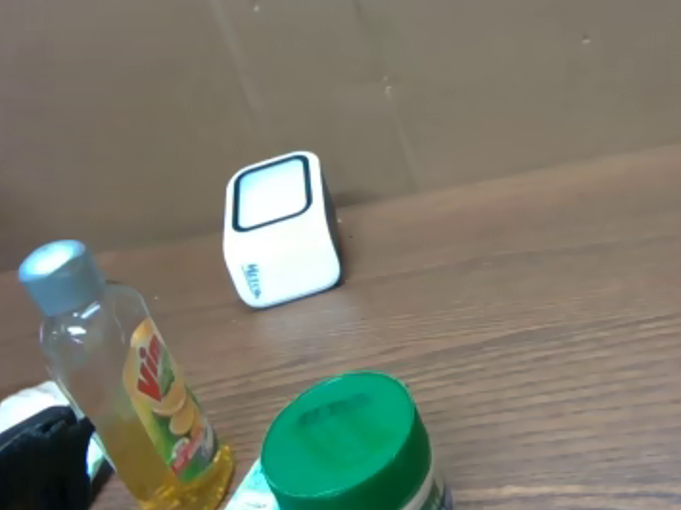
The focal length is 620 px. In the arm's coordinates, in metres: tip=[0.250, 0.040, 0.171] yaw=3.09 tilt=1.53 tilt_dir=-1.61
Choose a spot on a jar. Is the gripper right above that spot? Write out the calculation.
Jar: pixel (355, 470)
Going straight down, the gripper lands: below the picture
Gap right in the picture ~ -0.053 m
Gap up in the picture ~ 0.093 m
Picture right, in the arm's axes = (cos(yaw), sin(yaw)) = (cos(3.09), sin(3.09)) = (-0.999, 0.052)
Picture up, in the arm's axes = (-sin(yaw), cos(yaw)) = (-0.052, -0.999)
Move = gap right * picture right + gap up * picture up = -0.053 * (-0.999, 0.052) + 0.093 * (-0.052, -0.999) = (0.048, -0.096) m
New position = tip + move = (0.250, 0.040) + (0.048, -0.096) = (0.298, -0.056) m
Distance to move = sqrt(0.048**2 + (-0.096)**2) = 0.107 m
Lined up (within 0.02 m)? 0.107 >= 0.02, so no
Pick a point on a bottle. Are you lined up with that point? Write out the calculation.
Bottle: pixel (131, 384)
Going straight down, the gripper lands: below the picture
Gap right in the picture ~ -0.174 m
Gap up in the picture ~ 0.165 m
Picture right, in the arm's axes = (cos(yaw), sin(yaw)) = (cos(3.09), sin(3.09)) = (-0.999, 0.052)
Picture up, in the arm's axes = (-sin(yaw), cos(yaw)) = (-0.052, -0.999)
Move = gap right * picture right + gap up * picture up = -0.174 * (-0.999, 0.052) + 0.165 * (-0.052, -0.999) = (0.165, -0.174) m
New position = tip + move = (0.250, 0.040) + (0.165, -0.174) = (0.415, -0.134) m
Distance to move = sqrt(0.165**2 + (-0.174)**2) = 0.240 m
Lined up (within 0.02 m)? 0.240 >= 0.02, so no
